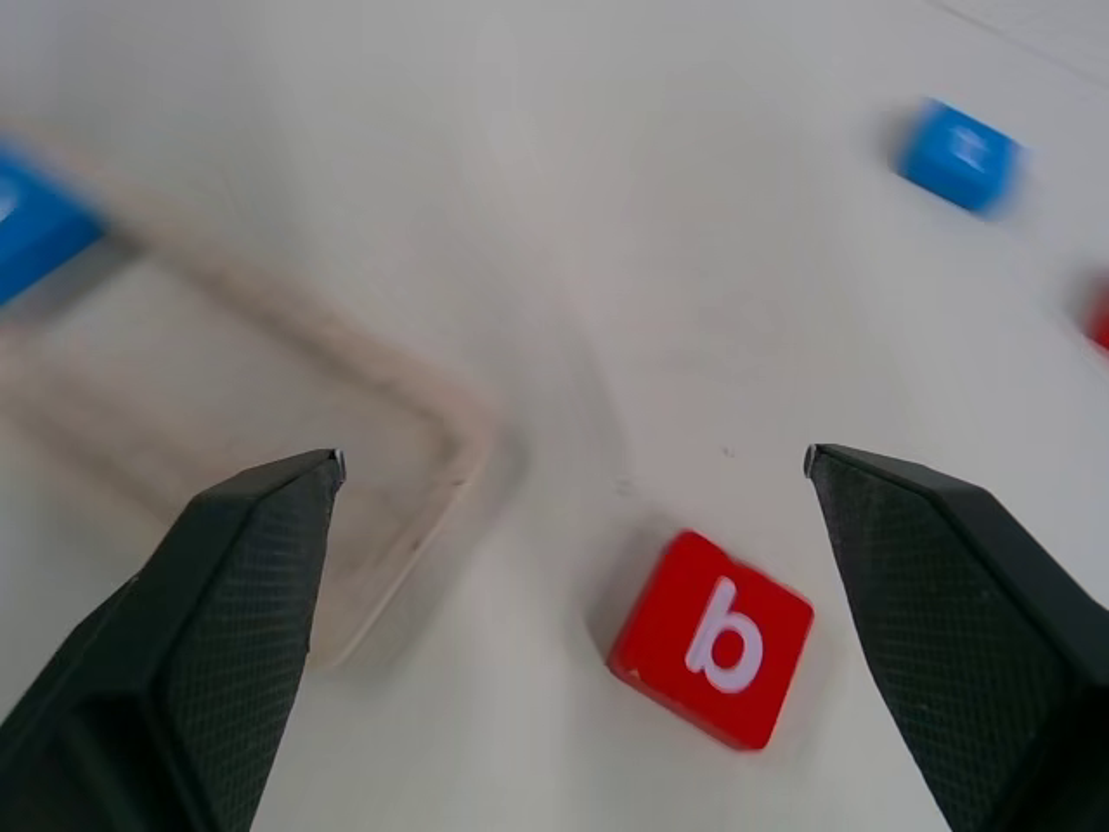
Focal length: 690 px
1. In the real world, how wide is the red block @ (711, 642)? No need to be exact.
Approximately 0.03 m.
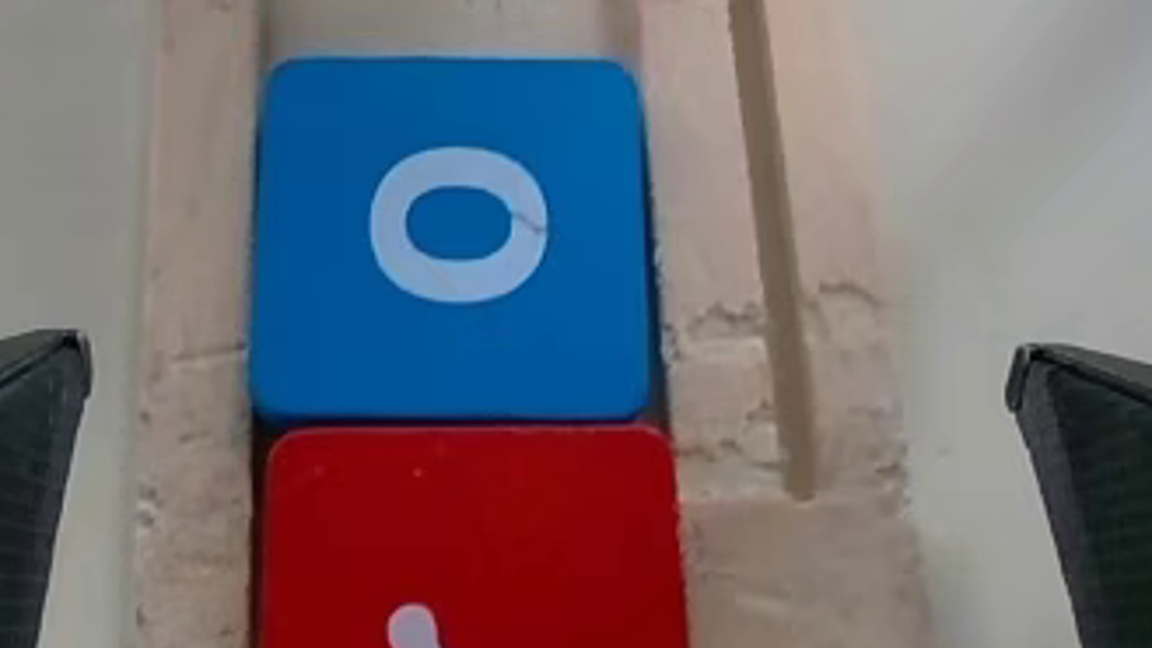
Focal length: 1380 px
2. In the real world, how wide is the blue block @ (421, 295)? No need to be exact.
Approximately 0.03 m.
